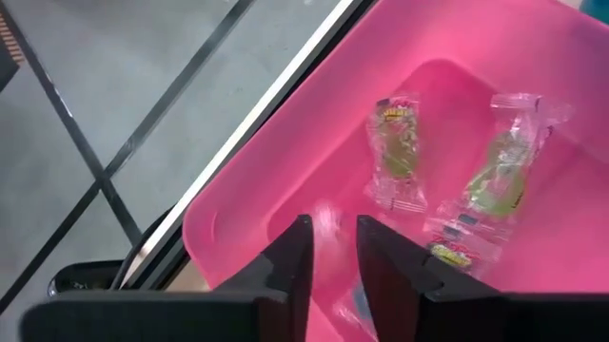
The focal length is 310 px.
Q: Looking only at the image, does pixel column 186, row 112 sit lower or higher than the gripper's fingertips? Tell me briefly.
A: In the image, pixel column 186, row 112 appears higher than the gripper's fingertips.
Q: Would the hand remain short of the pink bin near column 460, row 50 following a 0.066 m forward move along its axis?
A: yes
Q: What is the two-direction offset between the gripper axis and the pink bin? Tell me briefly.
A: 0.078 m to the right and 0.062 m up.
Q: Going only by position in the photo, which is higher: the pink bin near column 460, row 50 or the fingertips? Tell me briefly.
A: The pink bin near column 460, row 50 is higher in the photo.
